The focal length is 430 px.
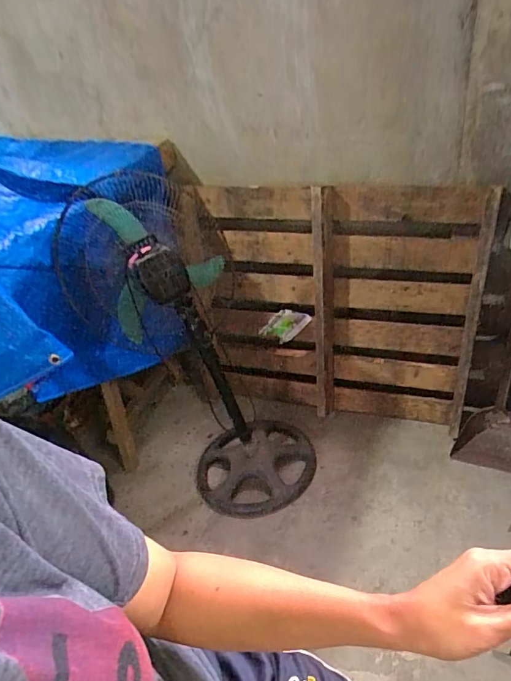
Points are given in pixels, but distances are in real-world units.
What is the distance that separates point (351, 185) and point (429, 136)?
0.224 m

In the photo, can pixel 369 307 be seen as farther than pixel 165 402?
No

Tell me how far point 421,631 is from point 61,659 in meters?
0.198

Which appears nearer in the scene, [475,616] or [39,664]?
[39,664]

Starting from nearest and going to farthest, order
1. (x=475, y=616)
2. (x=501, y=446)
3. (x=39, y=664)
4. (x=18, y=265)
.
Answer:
(x=39, y=664)
(x=475, y=616)
(x=18, y=265)
(x=501, y=446)

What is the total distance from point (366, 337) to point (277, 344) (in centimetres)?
33.6

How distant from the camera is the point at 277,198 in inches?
58.27

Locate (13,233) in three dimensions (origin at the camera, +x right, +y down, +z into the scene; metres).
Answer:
(-0.477, -0.182, 1.122)

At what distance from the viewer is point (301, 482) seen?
4.447 ft

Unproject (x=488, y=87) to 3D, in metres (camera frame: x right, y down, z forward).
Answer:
(0.557, -0.548, 1.121)

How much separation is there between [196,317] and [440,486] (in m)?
0.857

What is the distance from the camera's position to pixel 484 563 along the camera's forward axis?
219 millimetres

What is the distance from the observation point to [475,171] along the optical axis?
1205 millimetres

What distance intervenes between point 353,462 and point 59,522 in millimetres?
1263

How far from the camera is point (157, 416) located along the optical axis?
165.4cm

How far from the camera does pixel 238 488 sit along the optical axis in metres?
1.353

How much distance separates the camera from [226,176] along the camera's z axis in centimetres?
157.2

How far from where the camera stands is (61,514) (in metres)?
0.249

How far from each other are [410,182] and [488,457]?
852 millimetres

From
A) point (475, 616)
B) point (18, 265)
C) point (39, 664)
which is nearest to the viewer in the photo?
point (39, 664)

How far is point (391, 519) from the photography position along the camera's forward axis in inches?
45.07

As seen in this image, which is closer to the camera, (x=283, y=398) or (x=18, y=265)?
(x=18, y=265)

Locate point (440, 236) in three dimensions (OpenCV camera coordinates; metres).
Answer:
(0.551, -0.273, 1.300)
